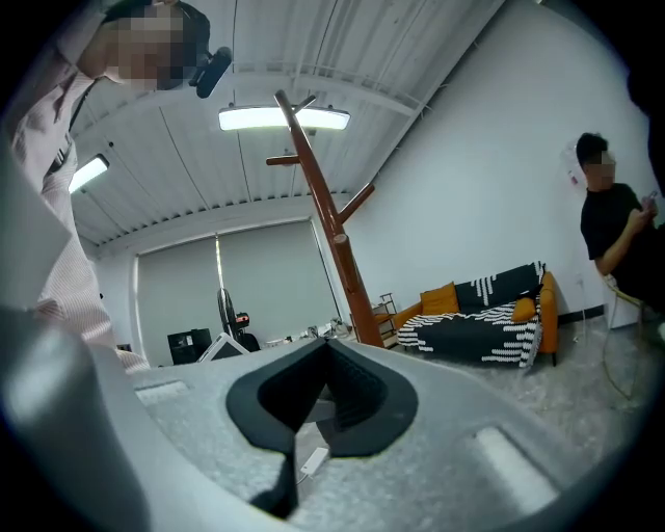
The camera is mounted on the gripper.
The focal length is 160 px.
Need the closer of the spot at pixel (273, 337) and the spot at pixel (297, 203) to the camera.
The spot at pixel (273, 337).
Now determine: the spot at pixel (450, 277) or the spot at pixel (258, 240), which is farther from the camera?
The spot at pixel (258, 240).
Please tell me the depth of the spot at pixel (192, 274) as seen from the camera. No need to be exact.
~208 cm.
